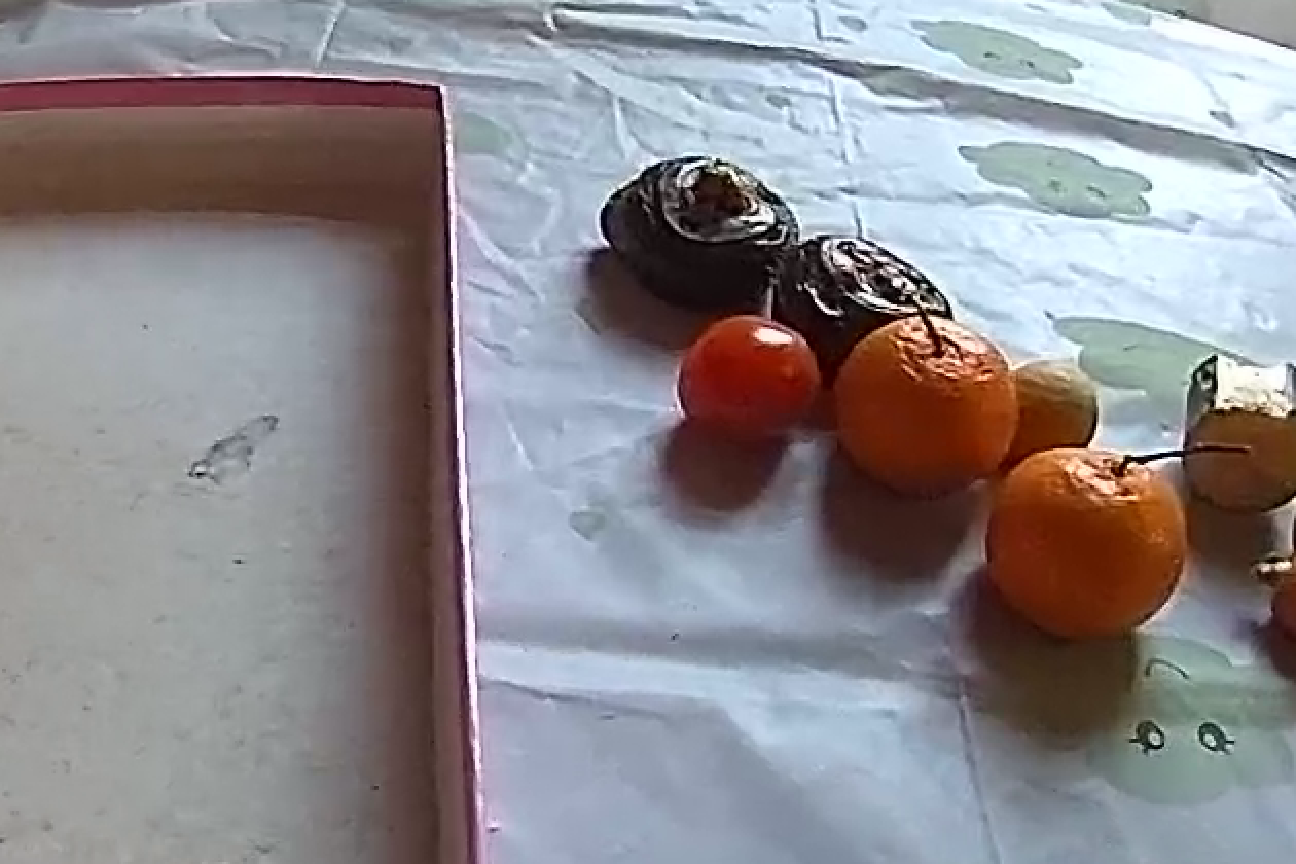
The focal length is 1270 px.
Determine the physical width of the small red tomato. 3.1 cm
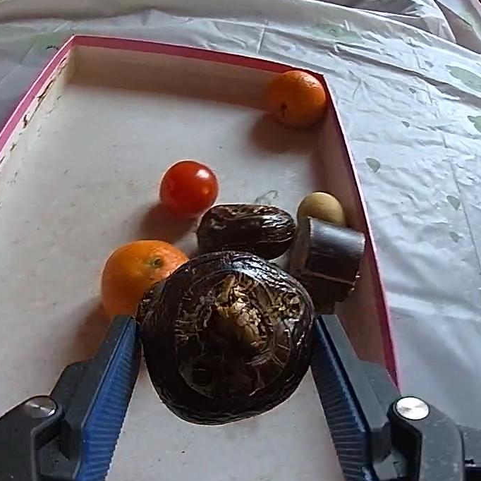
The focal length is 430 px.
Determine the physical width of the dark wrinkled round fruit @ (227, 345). 4.6 cm
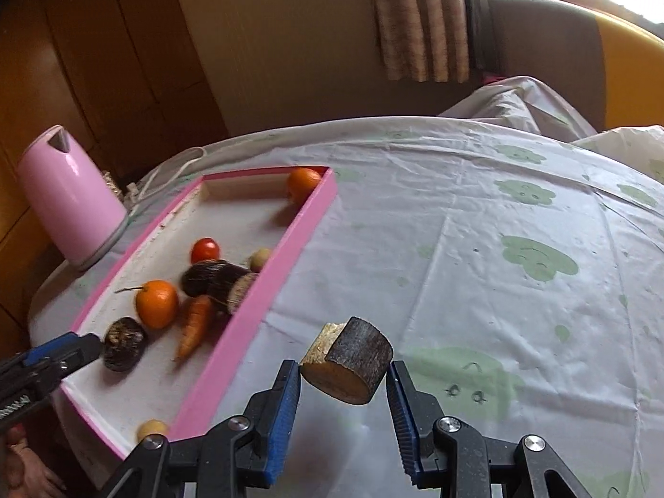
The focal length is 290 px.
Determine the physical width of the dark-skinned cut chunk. 3.1 cm
